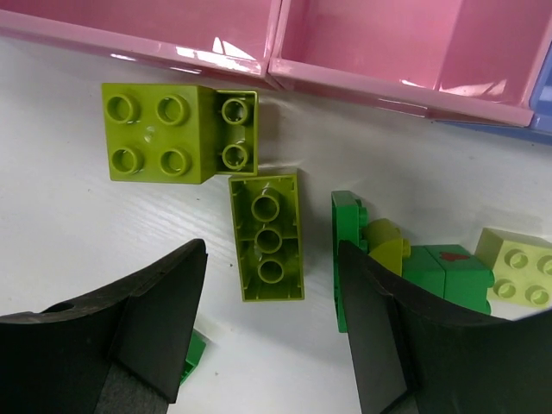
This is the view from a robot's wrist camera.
Distance from camera: which is greater, the long lime brick near 269,237 or the square lime brick near 155,134? Of the long lime brick near 269,237 and the square lime brick near 155,134, the one sitting further away is the long lime brick.
Pixel 222,137 or pixel 293,100: which one is farther away from the camera? Given pixel 222,137 and pixel 293,100, the farther one from the lens is pixel 293,100.
Under 20 cm from the camera, pixel 103,98? Yep
Please verify whether the lens is less than 7.9 cm from the dark green brick near 348,221. Nope
Depth reading at pixel 335,13, in cm? Looking through the camera, pixel 335,13 is about 15.3 cm away.
